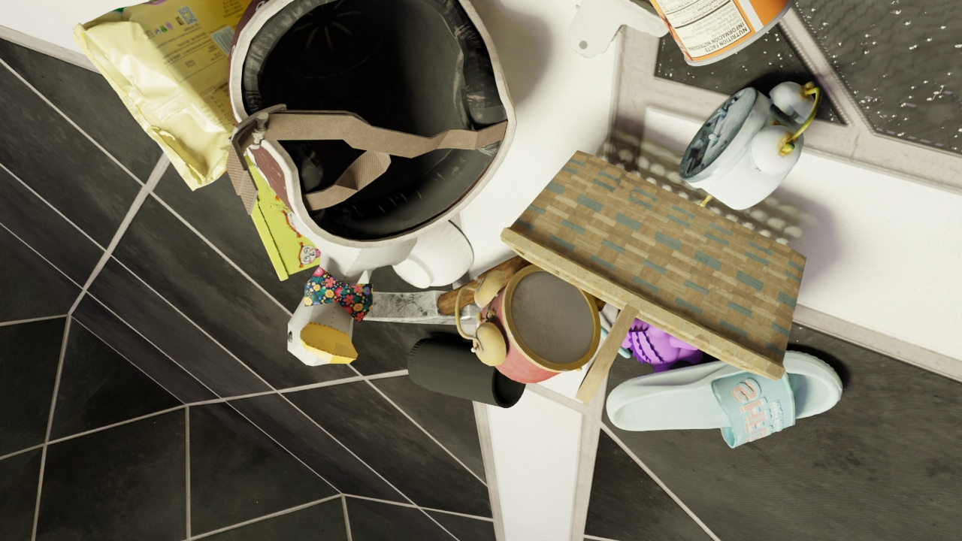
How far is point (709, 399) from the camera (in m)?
0.710
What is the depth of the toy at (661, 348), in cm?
78.4
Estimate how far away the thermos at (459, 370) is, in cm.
107.1
